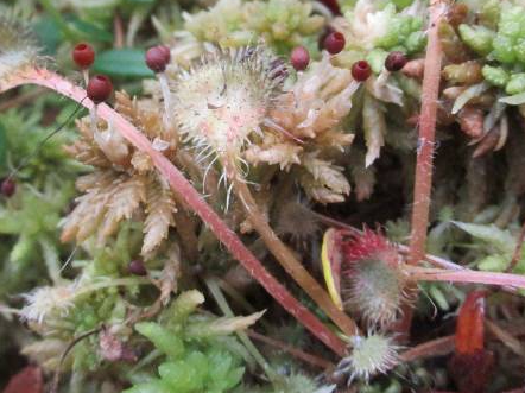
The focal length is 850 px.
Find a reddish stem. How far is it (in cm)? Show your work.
Pixel: (188, 198)
Opposite edges: (33, 68), (345, 348)
Size in pixels = sqrt((345 - 33)**2 + (348 - 68)**2) = 419 px
Real size ~ 3.2 cm
Depth = focal length * real size / size in pixels = 850 * 3.2 / 419 = 6.5 cm
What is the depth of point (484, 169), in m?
0.074
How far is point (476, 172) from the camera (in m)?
0.074
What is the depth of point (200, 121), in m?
0.066
